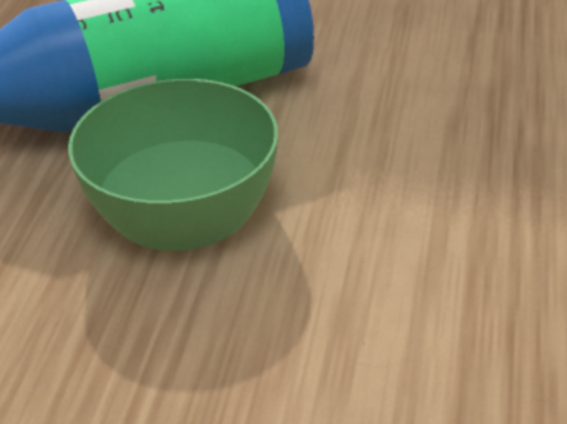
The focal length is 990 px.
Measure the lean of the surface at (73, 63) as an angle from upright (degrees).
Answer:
32
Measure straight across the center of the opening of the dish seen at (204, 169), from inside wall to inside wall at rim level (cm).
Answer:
7.9
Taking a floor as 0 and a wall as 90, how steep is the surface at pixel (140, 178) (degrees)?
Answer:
0
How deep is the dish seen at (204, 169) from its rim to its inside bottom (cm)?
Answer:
2.6
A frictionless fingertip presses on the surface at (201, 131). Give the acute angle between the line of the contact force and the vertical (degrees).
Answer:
67
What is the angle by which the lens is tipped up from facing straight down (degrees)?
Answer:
50
